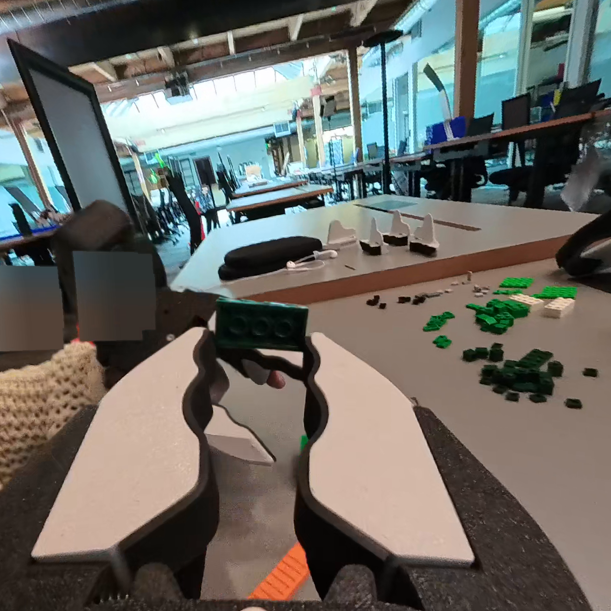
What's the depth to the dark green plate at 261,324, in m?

Roughly 0.137 metres.

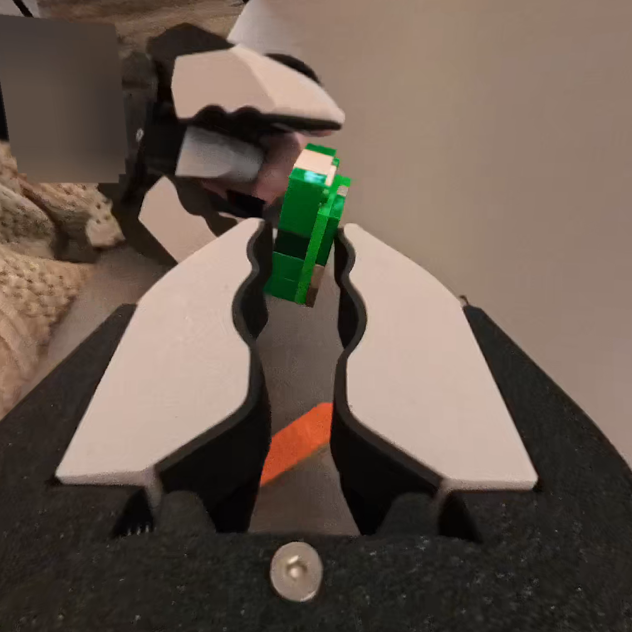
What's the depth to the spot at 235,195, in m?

Roughly 0.232 metres.

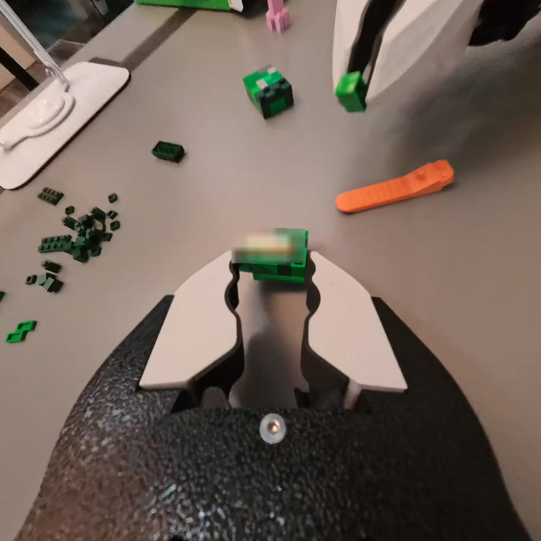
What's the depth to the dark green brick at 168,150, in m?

Roughly 0.227 metres.

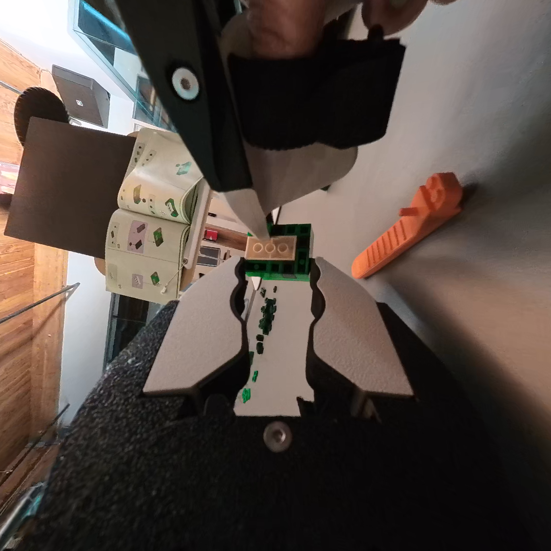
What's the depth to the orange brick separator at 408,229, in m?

Roughly 0.110 metres.

